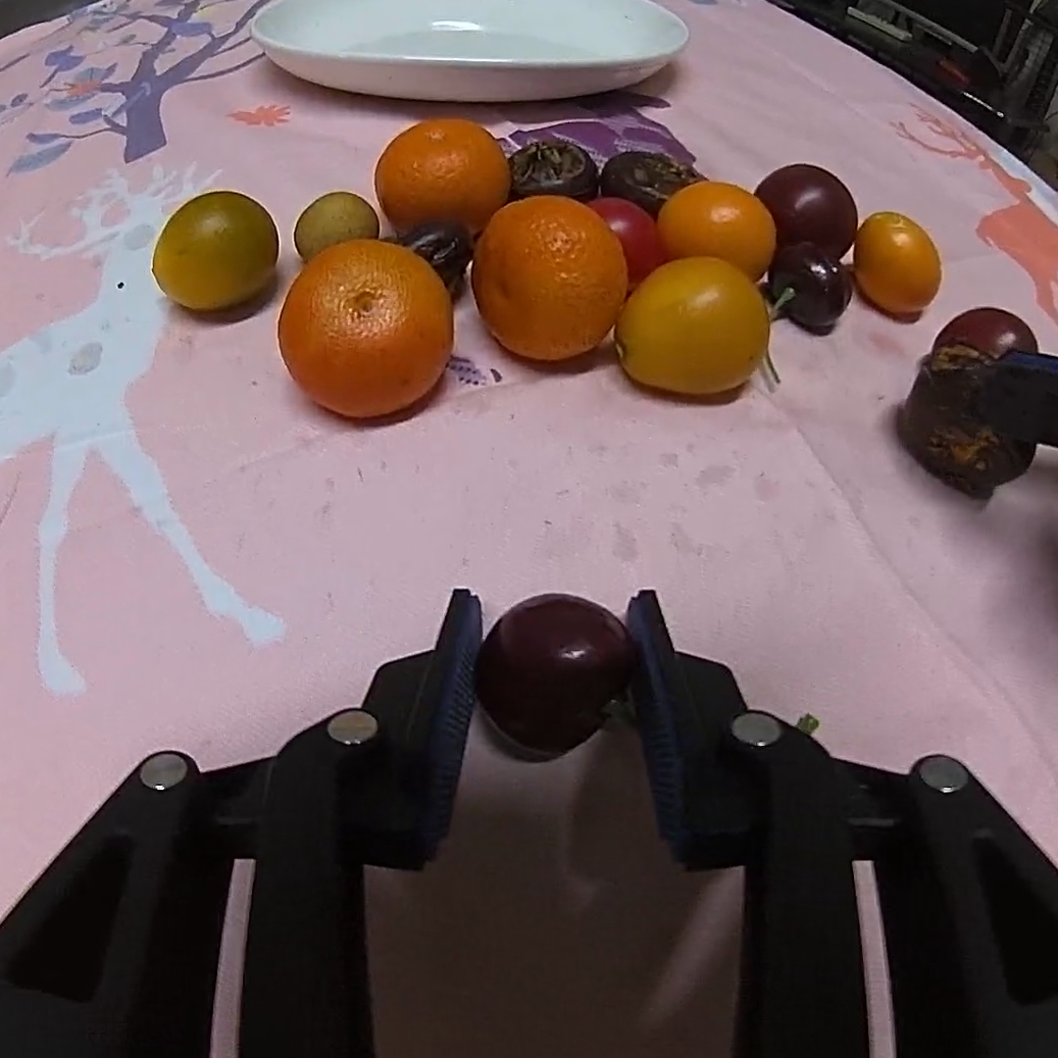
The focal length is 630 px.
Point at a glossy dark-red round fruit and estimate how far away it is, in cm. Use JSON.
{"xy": [557, 658], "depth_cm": 10.4}
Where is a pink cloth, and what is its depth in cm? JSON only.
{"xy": [127, 552], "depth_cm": 12.4}
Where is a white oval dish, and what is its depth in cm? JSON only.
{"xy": [444, 32], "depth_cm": 33.4}
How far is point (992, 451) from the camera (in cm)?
14.0
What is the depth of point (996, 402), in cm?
13.2
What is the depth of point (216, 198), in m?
0.16
